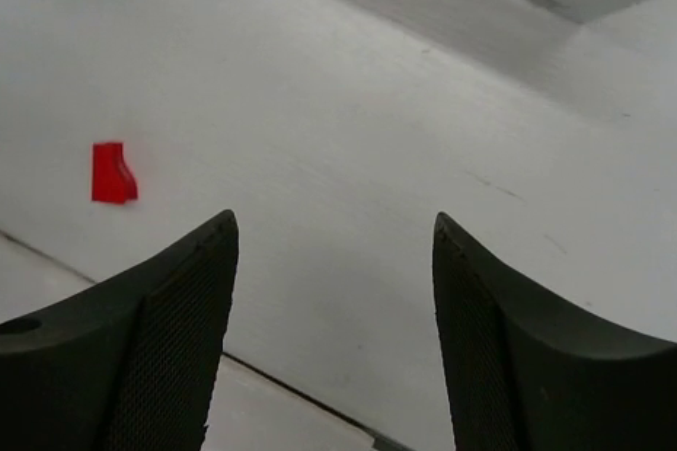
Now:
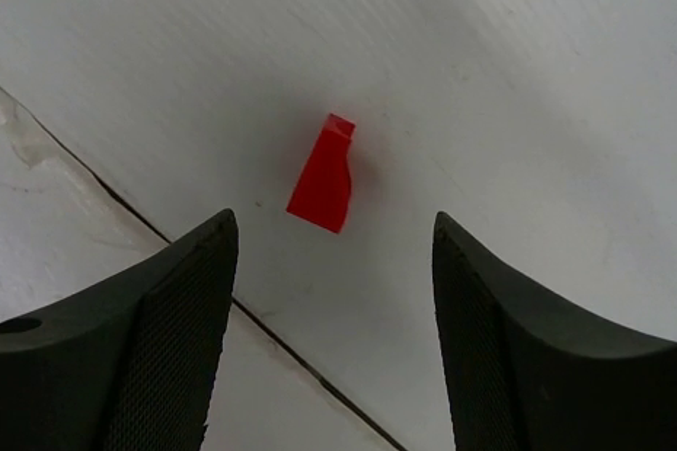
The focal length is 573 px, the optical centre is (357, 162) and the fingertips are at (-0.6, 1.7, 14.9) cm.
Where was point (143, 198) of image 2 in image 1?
[26, 232]
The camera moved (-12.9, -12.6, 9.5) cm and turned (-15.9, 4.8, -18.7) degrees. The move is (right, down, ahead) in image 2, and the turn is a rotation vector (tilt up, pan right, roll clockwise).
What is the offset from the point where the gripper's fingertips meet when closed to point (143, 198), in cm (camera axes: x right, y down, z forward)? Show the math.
In image 1: (26, 232)
Lens distortion: small
With the camera's turn undone = (26, 232) rotated by (15.9, -4.8, 18.7) degrees = (-32, -55)
Shift in y = -55 − 198 = -253 px
Pixels from centre = -55 − 162 = -217 px
Depth = (focal length × move down − pixels from centre × move ahead) ÷ shift = (573 × (-12.6) − (-217) × 9.5) ÷ (-253) = (-7219.8 − (-2061.5)) ÷ (-253) = -5158.3 ÷ (-253) = 20.4 cm
Right of the camera = (x − centre x) × depth ÷ focal length = (143 − 357) × 20.4 ÷ 573 = -7.6 cm
Down from the camera = (y − centre y) × depth ÷ focal length = (198 − 162) × 20.4 ÷ 573 = 1.3 cm
Offset = (right, down, depth) − fingertips = (-7.6, 1.3, 20.4) − (-0.6, 1.7, 14.9) = (-7.0, -0.4, 5.5) cm
Between the fingers? no
